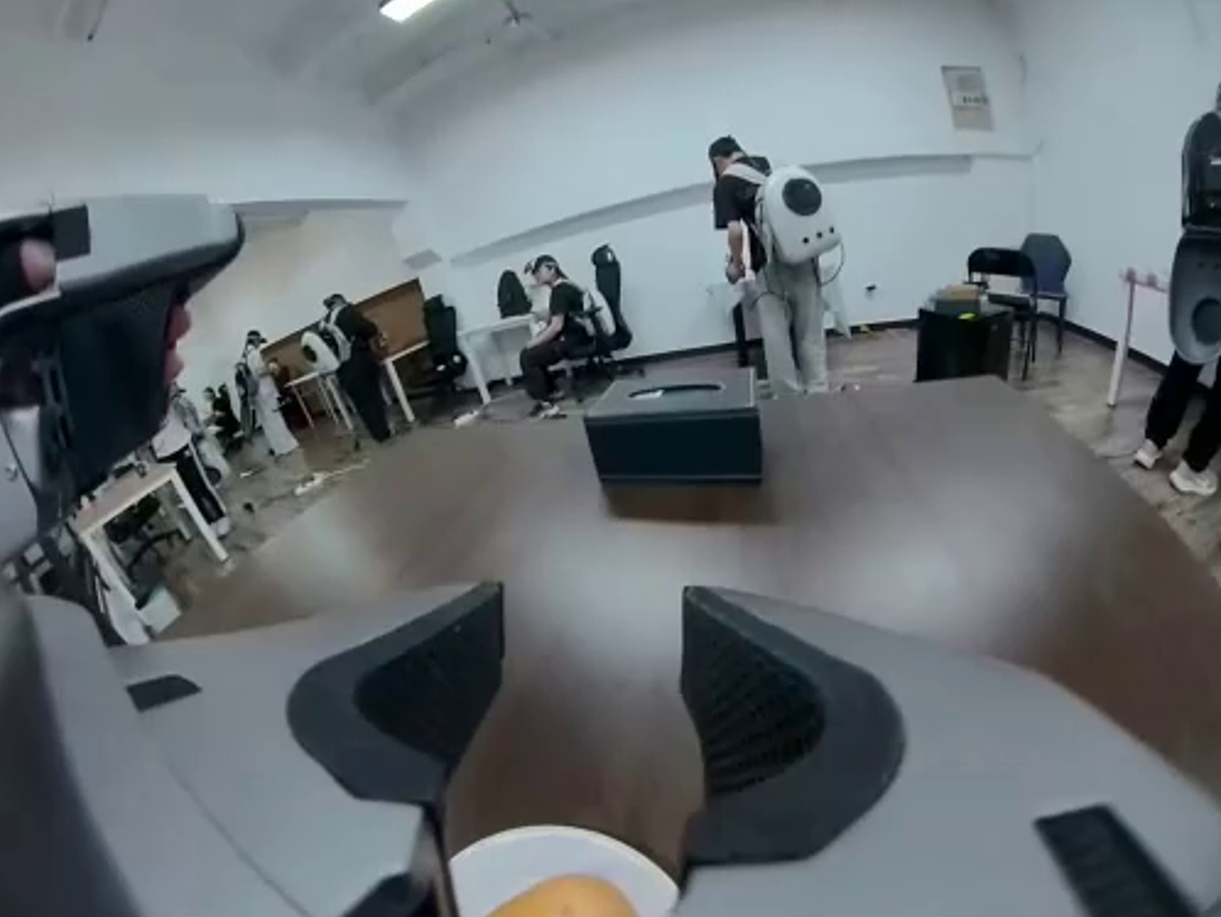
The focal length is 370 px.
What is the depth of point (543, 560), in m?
0.39
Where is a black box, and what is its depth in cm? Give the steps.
Pixel: (675, 442)
Endpoints: (587, 435), (761, 427)
Span in pixels = sqrt((761 - 587)**2 + (435 - 427)**2) = 174 px
True span ~ 20.4 cm
Distance = focal length * true span / span in pixels = 370 * 20.4 / 174 = 43.4 cm
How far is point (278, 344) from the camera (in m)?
5.08
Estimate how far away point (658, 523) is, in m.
0.39
